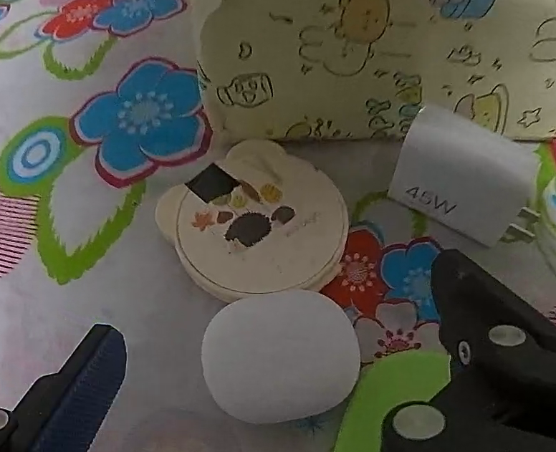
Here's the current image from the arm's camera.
Any idea how far the point at (339, 44) is from the point at (188, 219)? I need it in inches. 3.8
How far from the camera would you say the point at (188, 219) is? I need it in inches. 7.3
Is the distance from the camera to the point at (6, 382) greater than the distance to the point at (11, 174)? Write 1 for yes and 0 for no. 0
